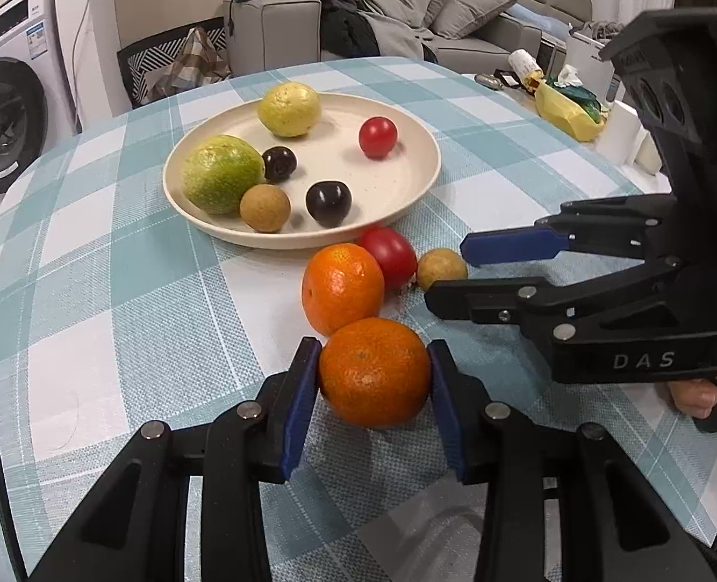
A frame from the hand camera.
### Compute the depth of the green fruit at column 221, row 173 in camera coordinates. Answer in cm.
16.4

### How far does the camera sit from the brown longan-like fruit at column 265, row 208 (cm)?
16.9

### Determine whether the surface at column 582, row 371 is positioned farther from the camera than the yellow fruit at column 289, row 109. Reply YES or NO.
NO

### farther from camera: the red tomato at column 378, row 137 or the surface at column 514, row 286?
red tomato at column 378, row 137

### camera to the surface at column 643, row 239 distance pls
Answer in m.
0.114

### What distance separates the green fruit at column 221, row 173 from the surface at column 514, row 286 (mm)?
157

